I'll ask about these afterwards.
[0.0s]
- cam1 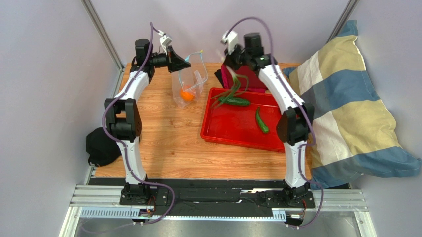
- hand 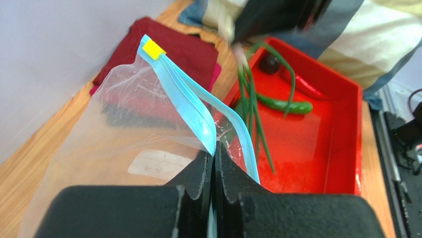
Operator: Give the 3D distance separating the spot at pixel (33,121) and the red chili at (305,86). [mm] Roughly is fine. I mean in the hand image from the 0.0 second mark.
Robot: As the crow flies, the spot at pixel (33,121) to the red chili at (305,86) is 612 mm.
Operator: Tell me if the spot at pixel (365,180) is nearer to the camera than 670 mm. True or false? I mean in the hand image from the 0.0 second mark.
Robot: True
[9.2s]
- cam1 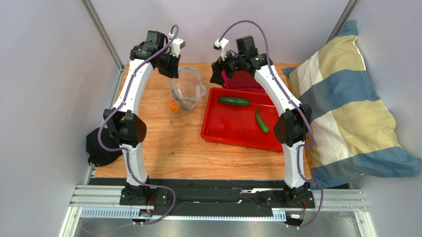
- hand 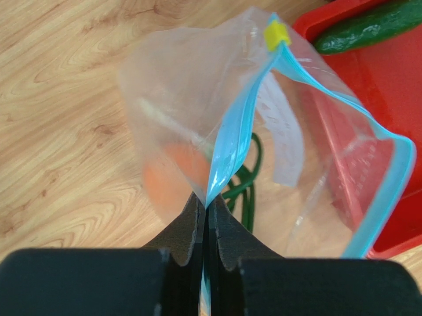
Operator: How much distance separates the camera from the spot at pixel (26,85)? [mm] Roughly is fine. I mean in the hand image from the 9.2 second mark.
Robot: The camera is separated from the spot at pixel (26,85) by 341 mm.
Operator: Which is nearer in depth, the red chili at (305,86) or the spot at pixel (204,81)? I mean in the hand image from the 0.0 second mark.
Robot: In the comparison between the red chili at (305,86) and the spot at pixel (204,81), the closer to the camera is the spot at pixel (204,81).
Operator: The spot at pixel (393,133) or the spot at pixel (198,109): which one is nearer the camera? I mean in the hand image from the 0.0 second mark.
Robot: Between the spot at pixel (393,133) and the spot at pixel (198,109), the one that comes first in depth is the spot at pixel (198,109).
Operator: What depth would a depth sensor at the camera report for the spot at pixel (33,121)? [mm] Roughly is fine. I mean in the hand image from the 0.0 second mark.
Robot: The spot at pixel (33,121) is at a depth of 354 mm.
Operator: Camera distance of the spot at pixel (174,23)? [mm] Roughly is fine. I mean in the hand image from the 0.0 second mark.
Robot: Looking through the camera, the spot at pixel (174,23) is about 644 mm away.
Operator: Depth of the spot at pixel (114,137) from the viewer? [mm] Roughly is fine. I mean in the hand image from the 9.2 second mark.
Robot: The depth of the spot at pixel (114,137) is 362 mm.
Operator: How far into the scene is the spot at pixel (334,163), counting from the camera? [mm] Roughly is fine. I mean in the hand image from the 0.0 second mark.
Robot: Looking through the camera, the spot at pixel (334,163) is about 477 mm away.
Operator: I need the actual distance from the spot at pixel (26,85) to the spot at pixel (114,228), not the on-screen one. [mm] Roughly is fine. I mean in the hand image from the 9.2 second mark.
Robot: In the real scene, the spot at pixel (26,85) and the spot at pixel (114,228) are separated by 210 mm, point to point.
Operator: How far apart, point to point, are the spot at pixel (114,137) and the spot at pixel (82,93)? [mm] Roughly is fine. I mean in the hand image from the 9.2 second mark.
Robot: The distance separating the spot at pixel (114,137) and the spot at pixel (82,93) is roughly 65 mm.
